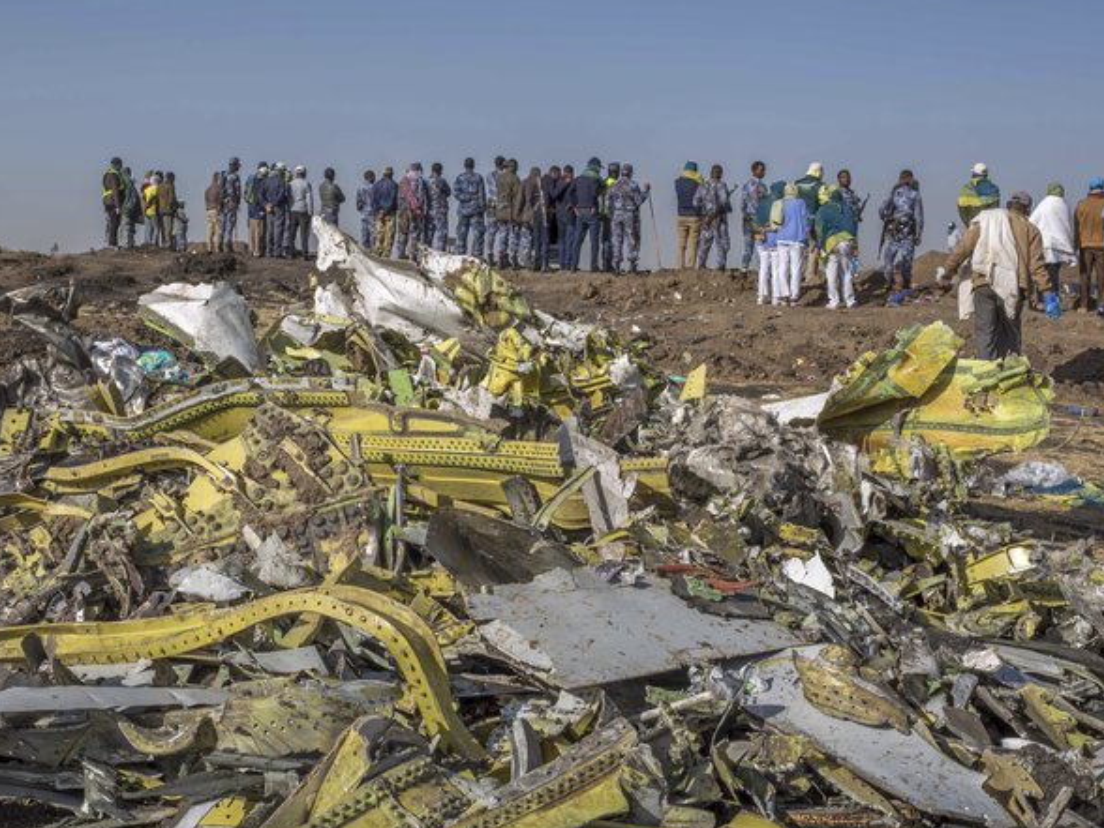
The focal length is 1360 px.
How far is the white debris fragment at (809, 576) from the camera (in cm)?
554.3
